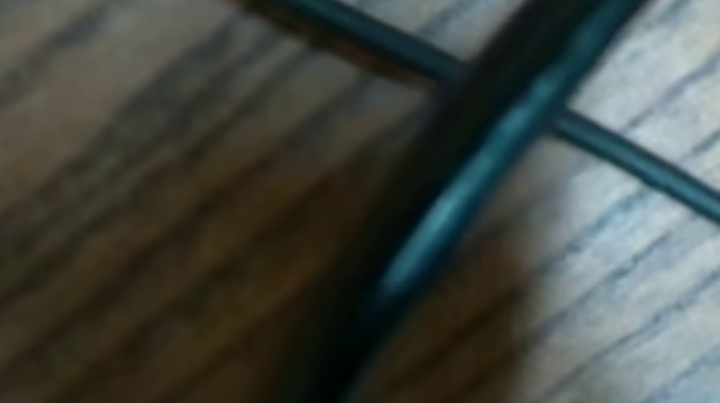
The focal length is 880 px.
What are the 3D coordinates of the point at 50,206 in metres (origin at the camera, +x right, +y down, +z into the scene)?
(-0.035, 0.001, 0.104)

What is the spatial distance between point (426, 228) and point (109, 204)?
3.6 cm

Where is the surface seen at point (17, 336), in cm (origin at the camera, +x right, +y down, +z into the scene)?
(-3.9, 1.6, 10.6)

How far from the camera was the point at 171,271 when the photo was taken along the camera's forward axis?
10.5 cm

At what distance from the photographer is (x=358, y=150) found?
10.2 cm

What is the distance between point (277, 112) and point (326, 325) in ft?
0.08

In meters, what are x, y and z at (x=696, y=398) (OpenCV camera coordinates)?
(0.041, 0.024, 0.105)

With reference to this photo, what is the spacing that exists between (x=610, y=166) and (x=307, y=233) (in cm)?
3.6

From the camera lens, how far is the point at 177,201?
0.10 meters

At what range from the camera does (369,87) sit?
0.333 ft

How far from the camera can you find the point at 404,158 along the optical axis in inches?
4.02

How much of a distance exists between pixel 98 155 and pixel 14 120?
0.033 ft

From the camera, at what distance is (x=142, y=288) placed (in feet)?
0.34

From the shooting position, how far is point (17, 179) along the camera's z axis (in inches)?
4.08

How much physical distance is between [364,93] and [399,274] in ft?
0.07

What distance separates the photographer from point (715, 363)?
0.344 feet

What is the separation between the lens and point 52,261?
4.13 inches
